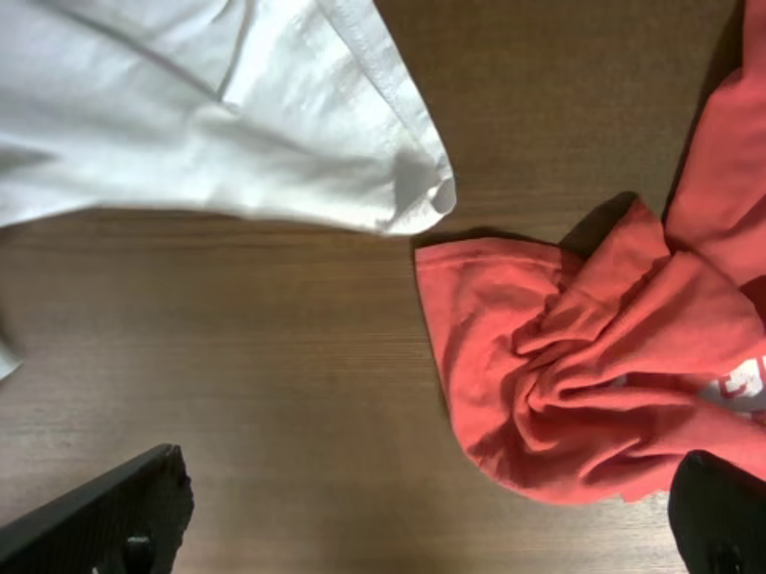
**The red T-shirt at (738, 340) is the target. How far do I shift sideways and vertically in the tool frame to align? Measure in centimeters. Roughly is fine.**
18 to the right, 9 down

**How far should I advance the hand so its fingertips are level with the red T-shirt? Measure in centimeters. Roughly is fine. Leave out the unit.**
20

